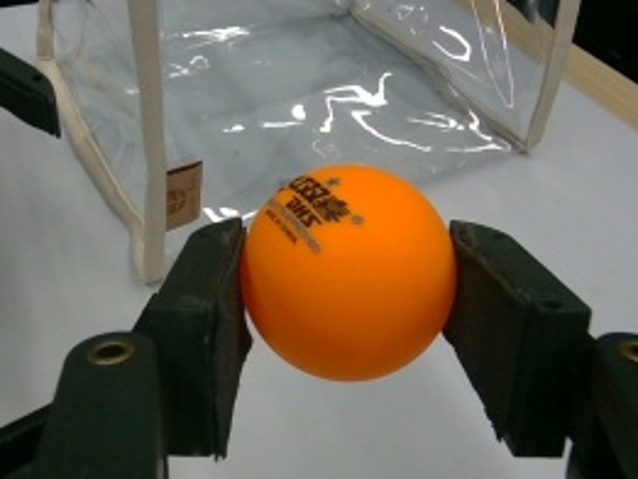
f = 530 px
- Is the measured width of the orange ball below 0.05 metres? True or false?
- true
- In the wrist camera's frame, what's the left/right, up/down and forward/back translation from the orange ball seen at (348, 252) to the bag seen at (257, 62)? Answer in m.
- left: 0.037 metres / up: 0.123 metres / forward: 0.306 metres
